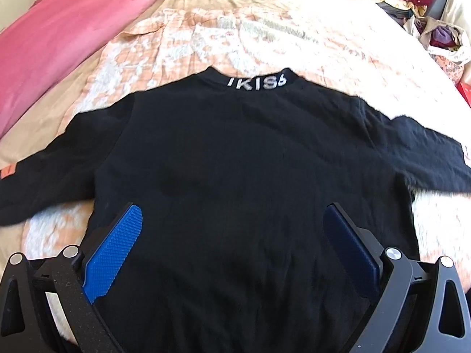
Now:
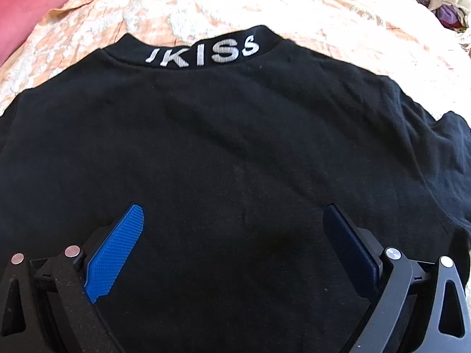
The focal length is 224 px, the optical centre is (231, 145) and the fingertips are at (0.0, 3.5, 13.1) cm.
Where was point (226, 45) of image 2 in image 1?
[270, 80]
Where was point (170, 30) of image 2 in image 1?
[231, 64]
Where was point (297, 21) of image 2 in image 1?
[306, 61]
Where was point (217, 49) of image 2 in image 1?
[266, 81]
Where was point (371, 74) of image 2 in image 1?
[346, 96]
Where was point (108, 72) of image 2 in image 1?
[205, 89]
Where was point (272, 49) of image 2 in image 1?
[293, 82]
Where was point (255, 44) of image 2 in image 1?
[284, 79]
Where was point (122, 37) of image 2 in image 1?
[207, 68]
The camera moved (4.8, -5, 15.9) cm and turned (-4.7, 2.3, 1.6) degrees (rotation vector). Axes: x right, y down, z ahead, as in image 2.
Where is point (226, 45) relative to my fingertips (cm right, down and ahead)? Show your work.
Same point in image 1: (270, 80)
Lens distortion: too large to triangulate
Estimated depth ≈ 16.3 cm
Right of the camera ≈ -0.4 cm
Down from the camera ≈ -7.8 cm
From the fingertips = (right, down, depth) - fingertips = (-0.4, -7.8, 16.3) - (0.0, 3.5, 13.1) = (-0.4, -11.3, 3.2) cm
Is that point where the fingertips would close? no
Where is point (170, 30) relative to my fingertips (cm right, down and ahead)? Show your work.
Same point in image 1: (231, 64)
Lens distortion: too large to triangulate
Estimated depth ≈ 21.9 cm
Right of the camera ≈ -6.7 cm
Down from the camera ≈ -12.8 cm
From the fingertips = (right, down, depth) - fingertips = (-6.7, -12.8, 21.9) - (0.0, 3.5, 13.1) = (-6.7, -16.3, 8.8) cm
Is that point where the fingertips would close? no
